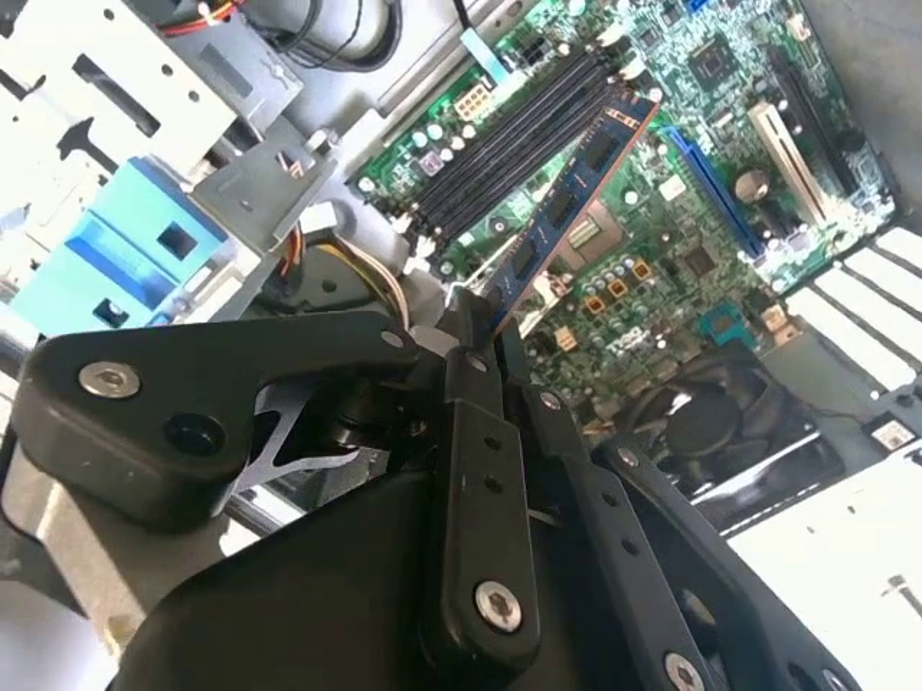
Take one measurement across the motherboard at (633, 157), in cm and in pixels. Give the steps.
Physical span ≈ 25.2 cm
Edges: (514, 29), (797, 332)
Span in pixels = sqrt((797 - 514)^2 + (332 - 29)^2) = 415 px
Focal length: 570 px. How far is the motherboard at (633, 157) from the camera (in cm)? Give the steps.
Depth = focal length * physical span / span in pixels = 570 * 25.2 / 415 = 34.6 cm
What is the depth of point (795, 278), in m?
0.38
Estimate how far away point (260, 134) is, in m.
0.28
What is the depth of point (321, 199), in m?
0.35
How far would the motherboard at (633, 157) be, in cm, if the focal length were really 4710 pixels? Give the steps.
Depth = focal length * physical span / span in pixels = 4710 * 25.2 / 415 = 286.0 cm
